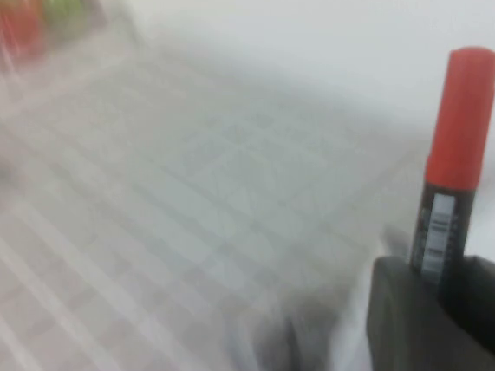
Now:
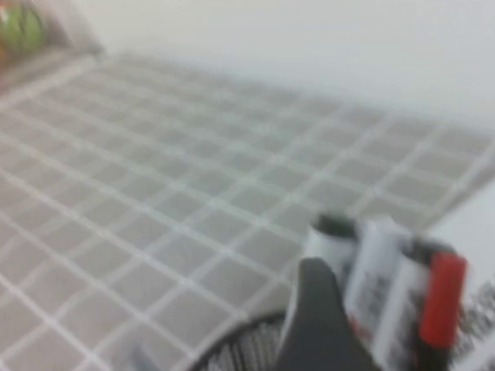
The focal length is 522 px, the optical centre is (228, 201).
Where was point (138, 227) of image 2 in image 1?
[191, 244]
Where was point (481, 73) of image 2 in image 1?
[493, 143]
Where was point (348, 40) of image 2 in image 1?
[381, 101]
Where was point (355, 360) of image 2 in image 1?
on the gripper
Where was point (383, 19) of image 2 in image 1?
[414, 88]
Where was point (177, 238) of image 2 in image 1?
[225, 257]
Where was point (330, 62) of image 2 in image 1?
[364, 117]
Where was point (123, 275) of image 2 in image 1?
[180, 283]
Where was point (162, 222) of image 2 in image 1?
[212, 242]
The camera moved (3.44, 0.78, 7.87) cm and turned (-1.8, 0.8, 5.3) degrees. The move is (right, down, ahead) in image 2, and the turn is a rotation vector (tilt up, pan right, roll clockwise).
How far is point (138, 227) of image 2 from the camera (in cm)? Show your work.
Same point in image 1: (191, 244)
Lens distortion: small
Without the rotation = (191, 244) rotated by (1.8, -0.8, -5.3) degrees = (187, 231)
Disparity in x = 187 - 138 = 49 px
Pixels from centre = 187 - 228 = -41 px
Depth = (focal length * move right - pixels from centre * move ahead) / disparity = (522 * 3.44 - (-41) * 7.87) / 49 = (1795.68 - (-322.67)) / 49 = 2118.35 / 49 = 43.2 cm
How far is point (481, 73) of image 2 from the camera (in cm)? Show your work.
Same point in image 1: (493, 143)
Lens distortion: small
Without the rotation = (493, 143) rotated by (1.8, -0.8, -5.3) degrees = (478, 103)
Disparity in y = 103 - 73 = 30 px
Pixels from centre = 103 - 201 = -98 px
Depth = (focal length * move down - pixels from centre * move ahead) / disparity = (522 * 0.78 - (-98) * 7.87) / 30 = (407.16 - (-771.26)) / 30 = 1178.42 / 30 = 39.3 cm
